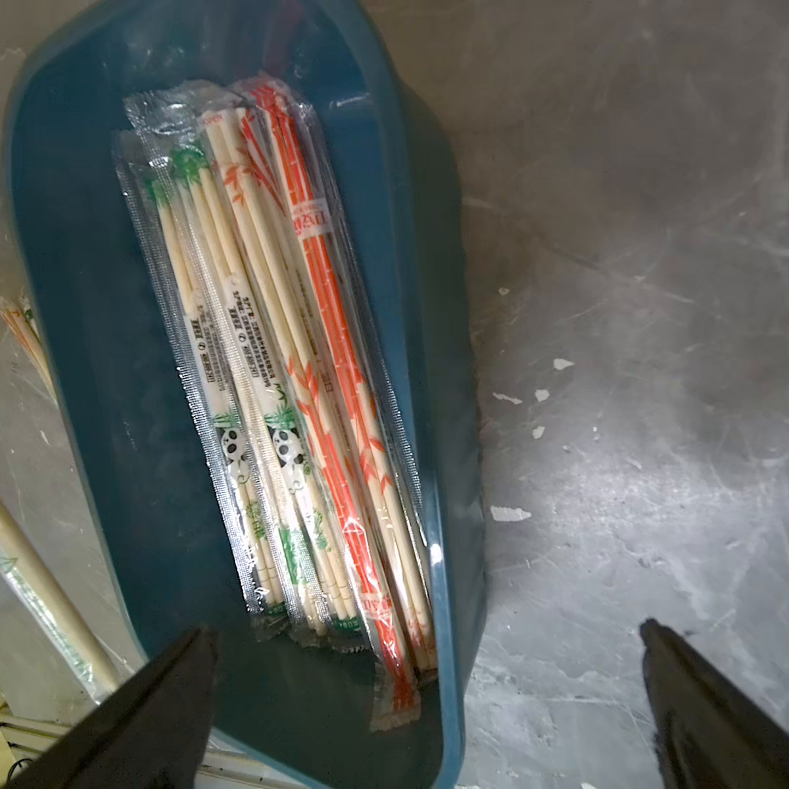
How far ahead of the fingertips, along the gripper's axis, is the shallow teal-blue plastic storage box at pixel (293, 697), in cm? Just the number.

5.8

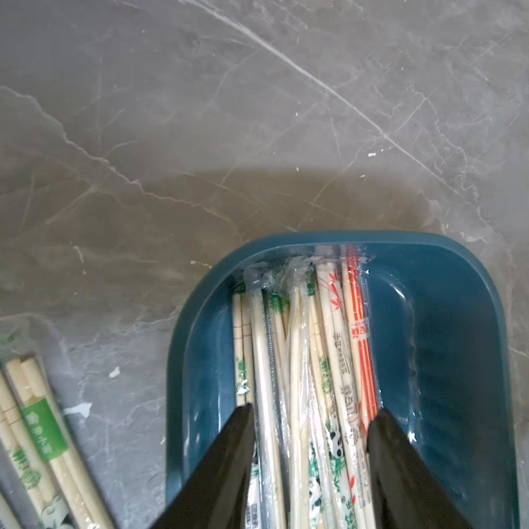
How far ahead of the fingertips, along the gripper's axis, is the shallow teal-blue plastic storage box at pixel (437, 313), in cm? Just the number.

8.9

